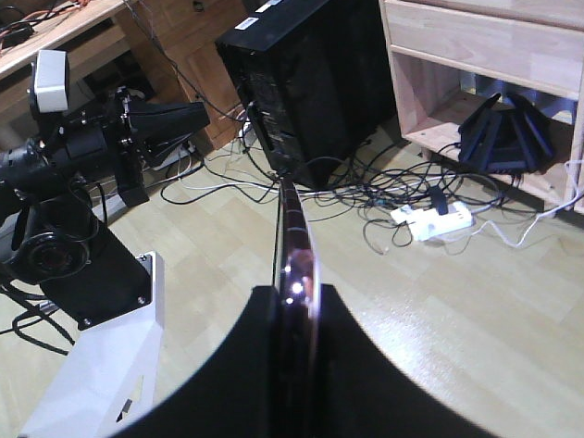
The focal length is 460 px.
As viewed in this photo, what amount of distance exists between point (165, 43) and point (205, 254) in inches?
33.28

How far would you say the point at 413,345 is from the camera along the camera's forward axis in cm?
122.3

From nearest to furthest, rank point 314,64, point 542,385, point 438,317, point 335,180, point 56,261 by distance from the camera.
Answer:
point 56,261, point 542,385, point 438,317, point 314,64, point 335,180

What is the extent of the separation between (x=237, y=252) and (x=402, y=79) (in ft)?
2.643

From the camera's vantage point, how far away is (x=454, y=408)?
3.570 feet

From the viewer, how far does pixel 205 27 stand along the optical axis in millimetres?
1844

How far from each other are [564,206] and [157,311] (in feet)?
3.706

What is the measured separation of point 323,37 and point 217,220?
76.4cm

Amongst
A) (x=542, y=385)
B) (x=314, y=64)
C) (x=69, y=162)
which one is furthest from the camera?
(x=314, y=64)

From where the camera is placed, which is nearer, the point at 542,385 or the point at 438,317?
the point at 542,385

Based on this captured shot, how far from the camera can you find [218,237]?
1.692m

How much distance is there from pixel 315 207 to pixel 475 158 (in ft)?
1.864

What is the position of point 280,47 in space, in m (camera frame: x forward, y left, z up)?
(1.352, 0.031, 0.511)

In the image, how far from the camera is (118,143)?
42.3 cm

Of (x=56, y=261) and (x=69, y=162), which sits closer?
(x=69, y=162)

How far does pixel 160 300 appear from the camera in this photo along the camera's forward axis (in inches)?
22.98

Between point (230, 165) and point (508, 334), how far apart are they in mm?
1269

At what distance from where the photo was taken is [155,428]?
61 millimetres

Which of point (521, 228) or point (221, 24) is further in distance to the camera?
point (221, 24)

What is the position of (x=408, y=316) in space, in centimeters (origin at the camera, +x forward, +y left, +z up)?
(128.4, -32.6, -27.0)

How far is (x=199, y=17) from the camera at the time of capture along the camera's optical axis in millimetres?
1811

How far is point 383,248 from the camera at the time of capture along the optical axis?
4.806 ft

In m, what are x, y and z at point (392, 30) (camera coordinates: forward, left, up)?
(1.324, -0.296, 0.552)
